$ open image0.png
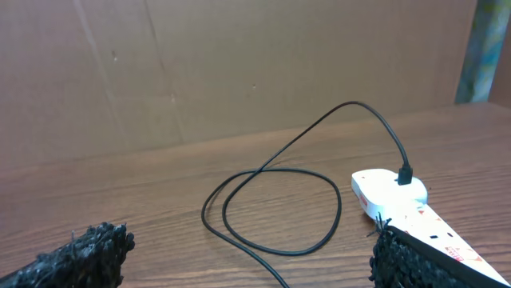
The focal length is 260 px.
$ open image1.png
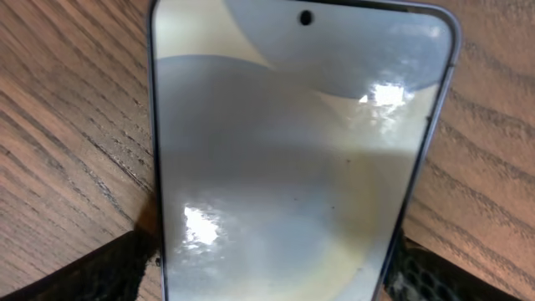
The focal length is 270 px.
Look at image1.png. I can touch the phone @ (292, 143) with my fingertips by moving 0.3 inches to the right, 1.5 inches up and 0.2 inches forward.
